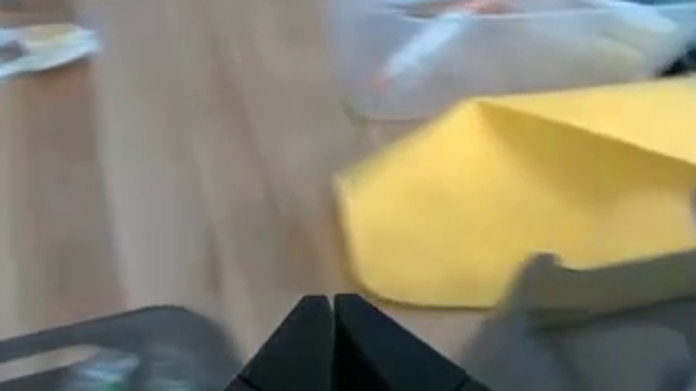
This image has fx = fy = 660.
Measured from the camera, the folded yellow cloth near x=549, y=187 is 0.336 meters away.
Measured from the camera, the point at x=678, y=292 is 0.324 meters away.
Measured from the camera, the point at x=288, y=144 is 0.330 meters away.
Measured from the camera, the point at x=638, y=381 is 0.305 meters away.
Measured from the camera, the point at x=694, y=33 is 0.355 meters away.
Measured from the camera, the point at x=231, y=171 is 0.315 meters away.
